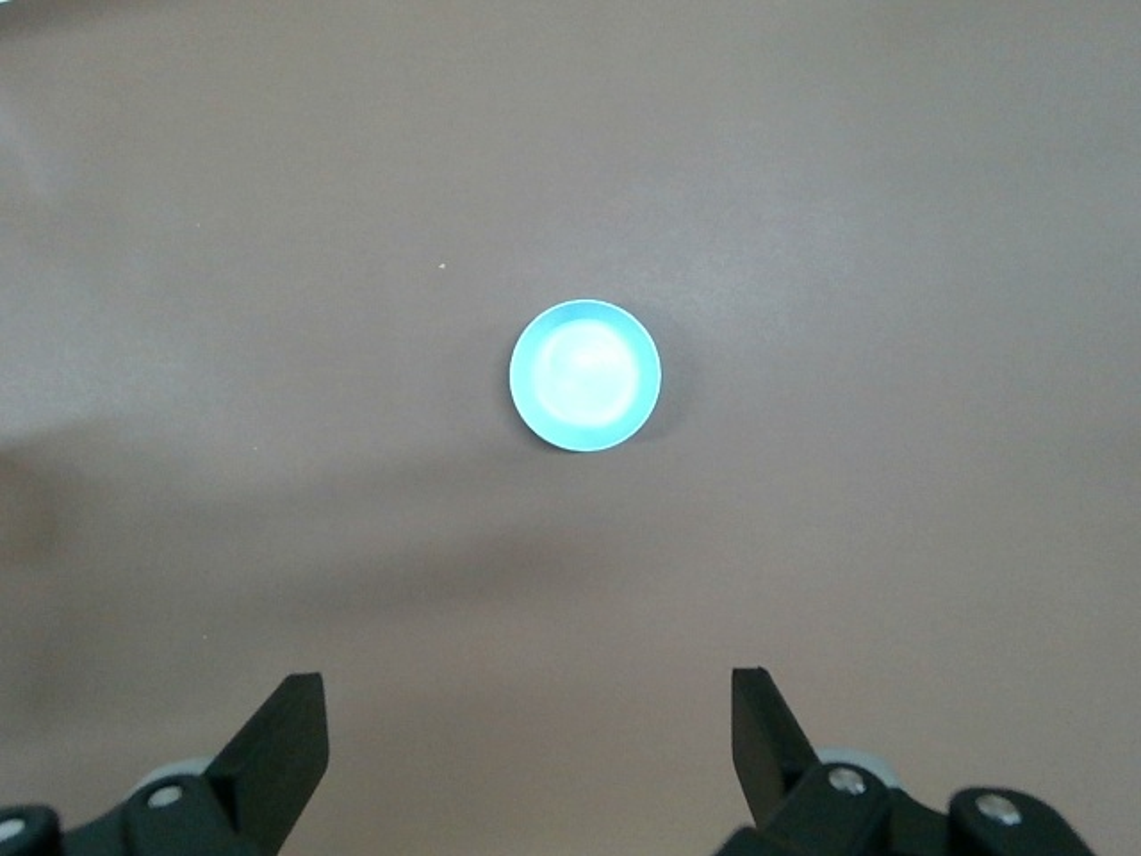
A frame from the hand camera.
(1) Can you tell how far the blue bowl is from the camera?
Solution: about 584 mm
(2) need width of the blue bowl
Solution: about 124 mm
